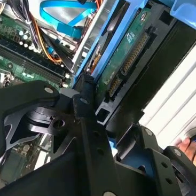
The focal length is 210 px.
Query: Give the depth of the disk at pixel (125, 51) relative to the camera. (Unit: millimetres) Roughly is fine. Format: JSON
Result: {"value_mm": 129}
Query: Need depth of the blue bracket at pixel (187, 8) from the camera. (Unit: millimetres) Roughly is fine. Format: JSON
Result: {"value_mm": 98}
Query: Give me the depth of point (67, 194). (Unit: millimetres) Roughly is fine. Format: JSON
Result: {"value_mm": 65}
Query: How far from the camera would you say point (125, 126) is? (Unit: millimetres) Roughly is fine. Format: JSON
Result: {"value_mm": 132}
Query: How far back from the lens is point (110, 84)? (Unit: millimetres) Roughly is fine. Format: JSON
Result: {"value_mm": 131}
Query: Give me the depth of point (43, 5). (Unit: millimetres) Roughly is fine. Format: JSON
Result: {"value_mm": 227}
